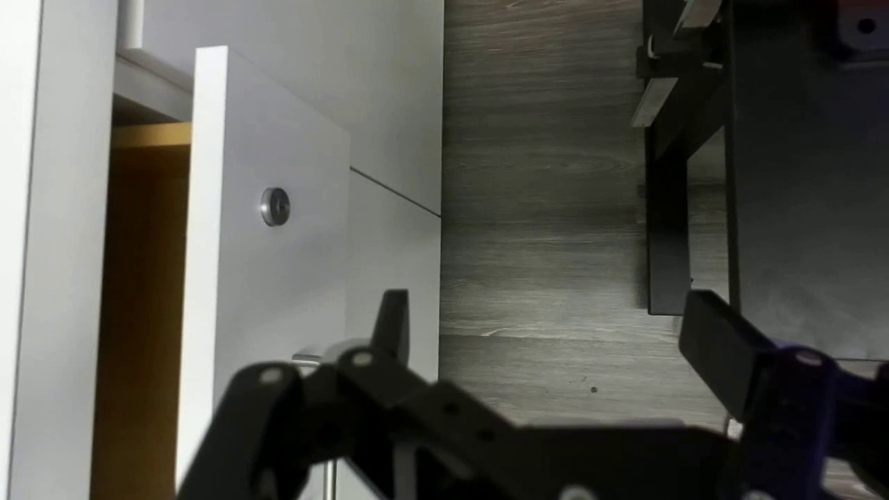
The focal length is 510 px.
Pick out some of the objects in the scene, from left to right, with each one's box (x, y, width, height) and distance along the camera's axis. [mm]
white drawer cabinet: [0, 0, 440, 500]; 361 mm
white drawer cabinet: [119, 0, 325, 212]; 625 mm
black metal table: [647, 0, 242, 359]; 268 mm

